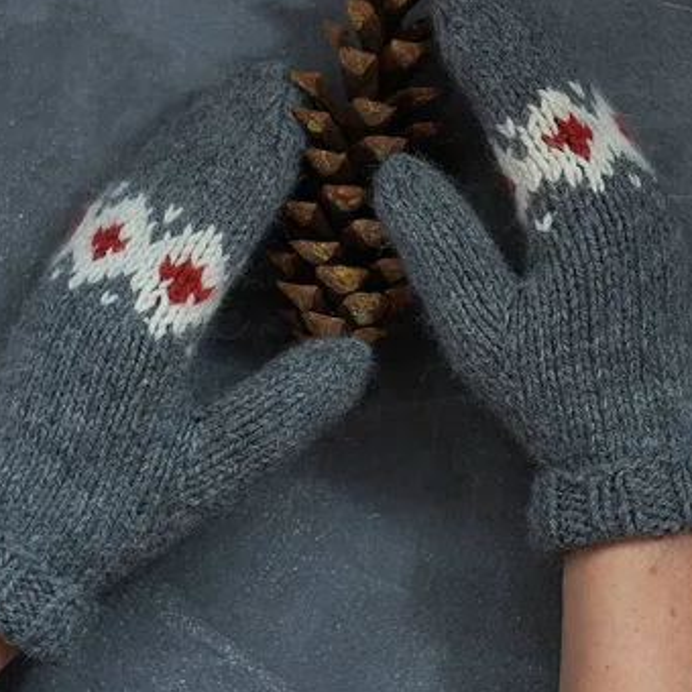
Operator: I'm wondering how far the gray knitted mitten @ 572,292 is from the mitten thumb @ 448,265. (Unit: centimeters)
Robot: ~5.1 cm.
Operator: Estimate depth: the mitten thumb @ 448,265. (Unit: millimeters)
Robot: ~856 mm.
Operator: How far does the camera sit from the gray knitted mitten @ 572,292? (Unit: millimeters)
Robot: ~854 mm.
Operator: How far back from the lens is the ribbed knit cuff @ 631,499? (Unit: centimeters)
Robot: ~82.8 cm.
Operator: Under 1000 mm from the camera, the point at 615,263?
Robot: Yes.
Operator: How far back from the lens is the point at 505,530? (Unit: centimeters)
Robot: ~89.8 cm.
